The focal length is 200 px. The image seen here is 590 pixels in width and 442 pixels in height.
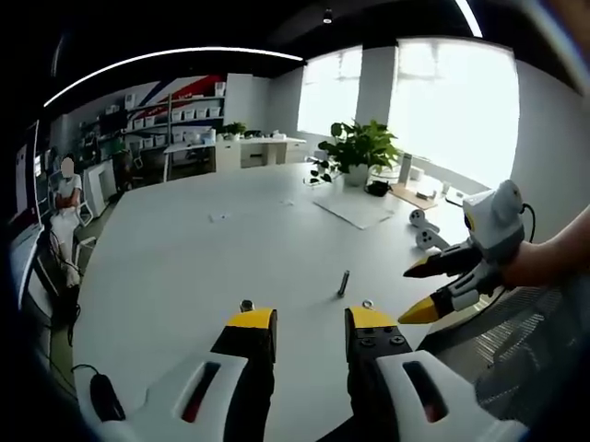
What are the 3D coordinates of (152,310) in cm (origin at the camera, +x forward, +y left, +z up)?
(24.4, 28.5, -16.0)

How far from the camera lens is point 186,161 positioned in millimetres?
3995

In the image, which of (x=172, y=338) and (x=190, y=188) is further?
(x=190, y=188)

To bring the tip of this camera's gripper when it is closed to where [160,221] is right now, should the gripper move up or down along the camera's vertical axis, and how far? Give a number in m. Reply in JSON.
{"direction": "up", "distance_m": 0.057}

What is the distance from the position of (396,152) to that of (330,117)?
3062 millimetres

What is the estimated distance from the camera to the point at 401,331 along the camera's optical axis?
0.901ft

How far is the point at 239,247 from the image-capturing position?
1.480 feet

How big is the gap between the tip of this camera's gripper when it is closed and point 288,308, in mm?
217

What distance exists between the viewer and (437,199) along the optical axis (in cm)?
101.6

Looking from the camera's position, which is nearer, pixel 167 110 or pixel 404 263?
pixel 404 263

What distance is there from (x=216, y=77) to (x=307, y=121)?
10.622 ft

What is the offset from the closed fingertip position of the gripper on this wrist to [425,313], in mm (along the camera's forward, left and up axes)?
(44, -131, -48)

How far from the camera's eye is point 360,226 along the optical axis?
603mm

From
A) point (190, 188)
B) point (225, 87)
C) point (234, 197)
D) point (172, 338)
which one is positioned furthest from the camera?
point (225, 87)

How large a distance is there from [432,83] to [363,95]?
1100 millimetres

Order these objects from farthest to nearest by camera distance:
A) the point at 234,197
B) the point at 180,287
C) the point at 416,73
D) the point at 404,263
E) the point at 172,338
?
1. the point at 416,73
2. the point at 234,197
3. the point at 404,263
4. the point at 180,287
5. the point at 172,338

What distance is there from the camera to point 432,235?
49.6 cm

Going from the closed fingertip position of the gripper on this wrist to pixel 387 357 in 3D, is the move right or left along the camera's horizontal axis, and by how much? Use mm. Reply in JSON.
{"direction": "right", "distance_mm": 32}

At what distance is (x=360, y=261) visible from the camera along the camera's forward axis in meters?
0.45

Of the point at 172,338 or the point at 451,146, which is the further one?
the point at 451,146

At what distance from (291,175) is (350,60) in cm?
333.0

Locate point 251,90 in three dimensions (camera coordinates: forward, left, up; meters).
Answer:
(4.529, 1.650, 3.856)

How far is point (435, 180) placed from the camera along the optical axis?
5.097ft

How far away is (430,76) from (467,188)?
5.031 ft

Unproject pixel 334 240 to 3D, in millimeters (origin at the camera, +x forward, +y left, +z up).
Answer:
(516, -70, -47)

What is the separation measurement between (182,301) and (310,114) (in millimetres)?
4386

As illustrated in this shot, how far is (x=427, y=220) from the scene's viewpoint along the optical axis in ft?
1.98
